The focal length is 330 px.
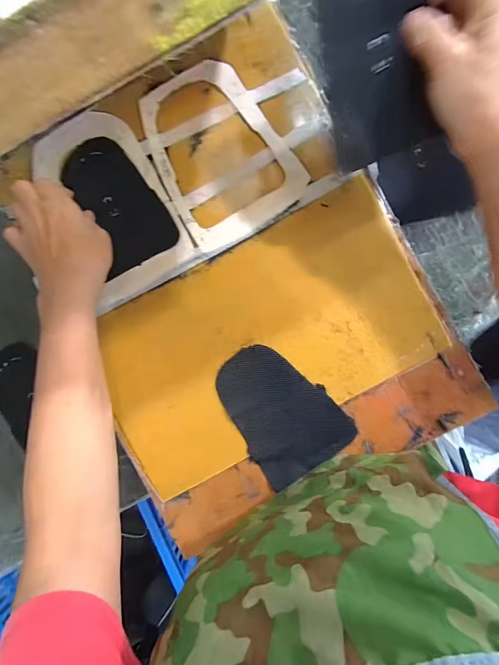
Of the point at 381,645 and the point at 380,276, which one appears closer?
the point at 381,645

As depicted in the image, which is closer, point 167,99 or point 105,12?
point 105,12

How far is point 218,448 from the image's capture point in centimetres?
34.7

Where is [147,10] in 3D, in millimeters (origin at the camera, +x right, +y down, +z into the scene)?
(-37, -118, 119)

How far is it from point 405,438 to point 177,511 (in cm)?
25.2

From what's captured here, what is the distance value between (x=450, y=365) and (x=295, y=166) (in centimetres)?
25.8

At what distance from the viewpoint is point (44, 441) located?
0.263m

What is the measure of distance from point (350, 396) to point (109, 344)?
0.851 feet

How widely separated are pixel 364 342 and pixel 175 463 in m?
0.236

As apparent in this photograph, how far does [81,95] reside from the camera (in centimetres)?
13.0

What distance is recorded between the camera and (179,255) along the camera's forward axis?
1.127ft

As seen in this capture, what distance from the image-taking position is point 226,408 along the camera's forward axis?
0.345 metres

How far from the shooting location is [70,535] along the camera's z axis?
25.5 centimetres

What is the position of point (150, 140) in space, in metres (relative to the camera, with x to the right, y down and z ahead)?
(-0.105, -0.203, 0.345)

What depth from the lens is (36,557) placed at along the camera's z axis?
249 millimetres

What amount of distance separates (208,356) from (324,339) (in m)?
0.123

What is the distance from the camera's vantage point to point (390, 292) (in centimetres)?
33.4

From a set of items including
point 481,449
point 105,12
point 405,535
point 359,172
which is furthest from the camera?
point 481,449

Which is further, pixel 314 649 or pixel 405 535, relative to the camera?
pixel 405 535

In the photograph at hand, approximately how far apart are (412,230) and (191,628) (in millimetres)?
406

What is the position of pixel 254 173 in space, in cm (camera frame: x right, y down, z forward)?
(0.6, -16.6, 33.9)

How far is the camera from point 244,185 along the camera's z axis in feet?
1.115

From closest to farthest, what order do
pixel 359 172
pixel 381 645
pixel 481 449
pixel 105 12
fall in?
1. pixel 105 12
2. pixel 381 645
3. pixel 359 172
4. pixel 481 449
